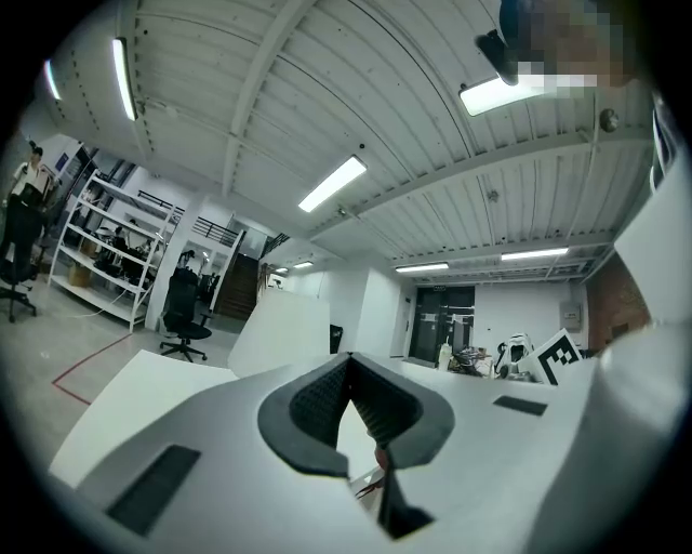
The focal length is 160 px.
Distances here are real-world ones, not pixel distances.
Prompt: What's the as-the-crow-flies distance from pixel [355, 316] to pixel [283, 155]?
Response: 3.21 meters

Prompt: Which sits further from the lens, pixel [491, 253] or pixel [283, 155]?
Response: pixel [491, 253]

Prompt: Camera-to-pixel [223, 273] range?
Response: 3.99 meters

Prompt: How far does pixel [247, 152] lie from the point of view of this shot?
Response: 1.77 meters

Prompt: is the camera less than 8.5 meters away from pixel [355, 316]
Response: yep

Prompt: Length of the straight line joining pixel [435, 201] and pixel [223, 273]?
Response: 5.24 meters

